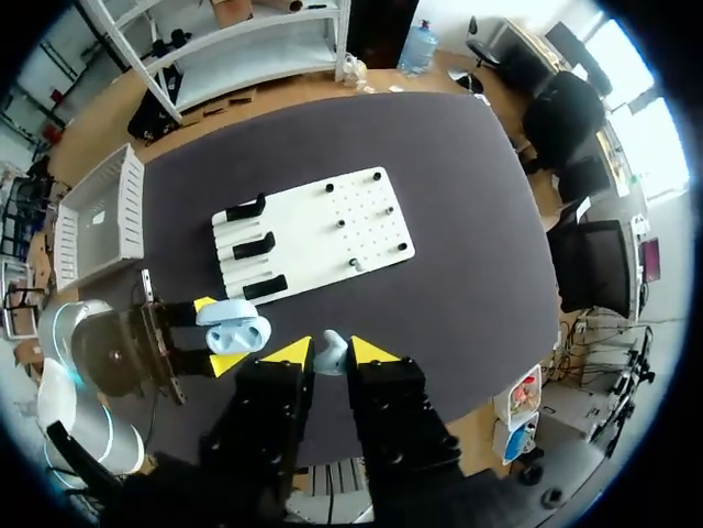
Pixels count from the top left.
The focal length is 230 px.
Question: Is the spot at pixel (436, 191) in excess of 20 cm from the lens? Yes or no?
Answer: Yes.

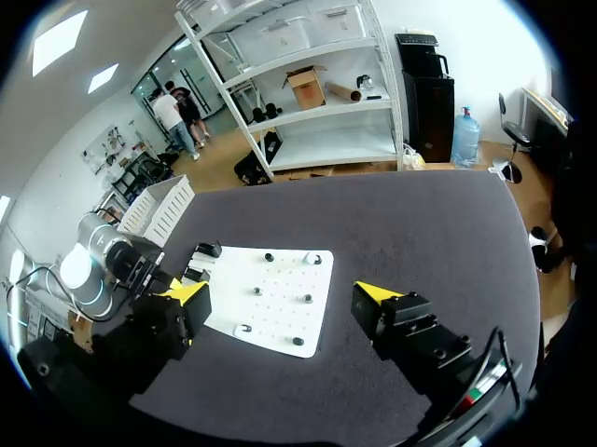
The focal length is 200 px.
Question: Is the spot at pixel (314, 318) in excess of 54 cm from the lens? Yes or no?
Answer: No.

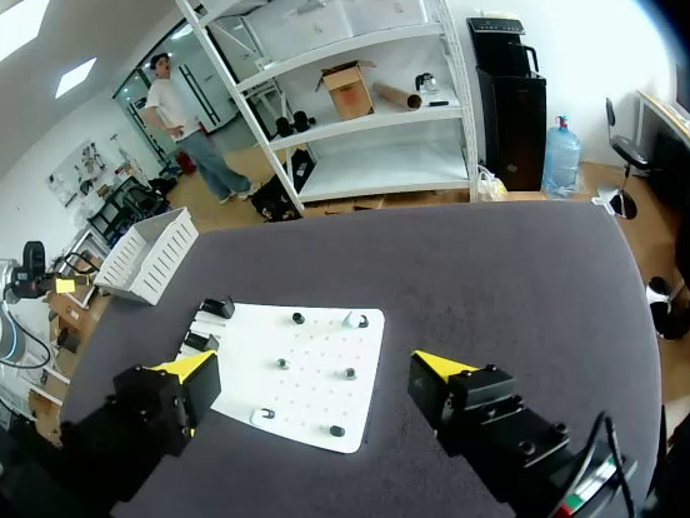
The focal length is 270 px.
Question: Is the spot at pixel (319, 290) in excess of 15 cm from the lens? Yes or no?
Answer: Yes.

